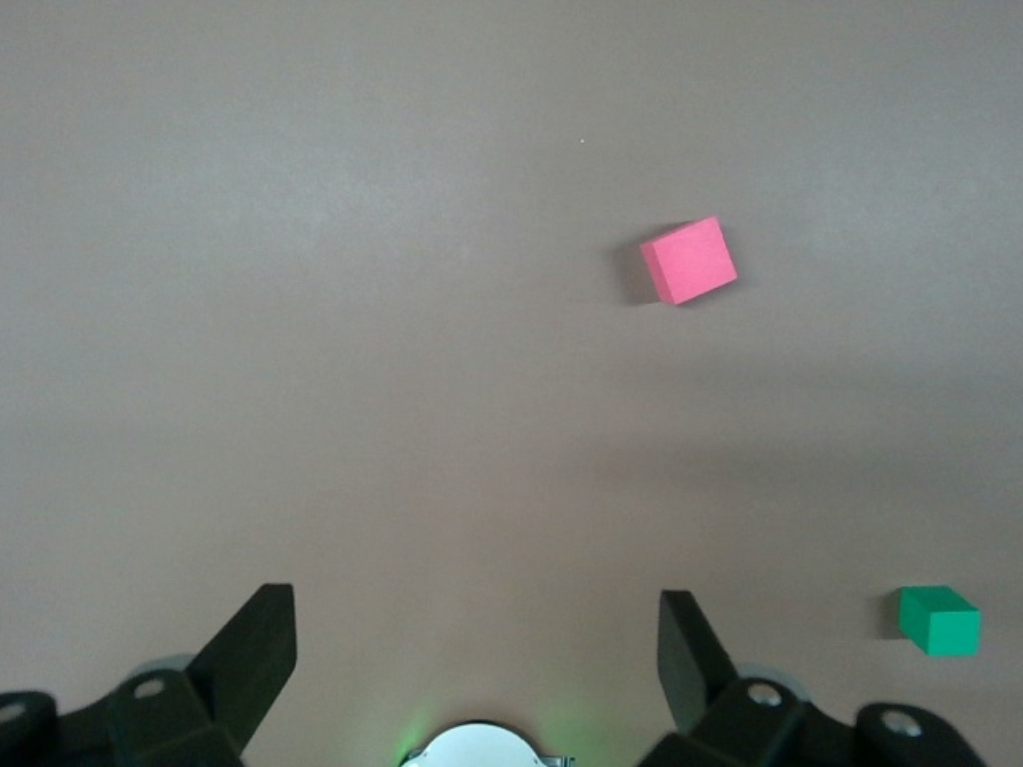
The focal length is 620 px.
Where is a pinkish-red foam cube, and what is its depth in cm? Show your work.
Pixel: (691, 264)
Opposite edges: (677, 230), (702, 292)
Apparent size = sqrt((702 - 677)^2 + (292 - 230)^2) = 67 px
Actual size: about 5.9 cm
Depth = focal length * actual size / apparent size = 620 * 5.9 / 67 = 54.6 cm
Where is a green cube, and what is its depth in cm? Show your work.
Pixel: (939, 619)
Opposite edges: (939, 587), (939, 654)
Apparent size = 654 - 587 = 67 px
Actual size: about 6.8 cm
Depth = focal length * actual size / apparent size = 620 * 6.8 / 67 = 62.9 cm
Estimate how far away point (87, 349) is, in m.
0.632
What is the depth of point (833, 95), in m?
0.567
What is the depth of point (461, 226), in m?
0.599
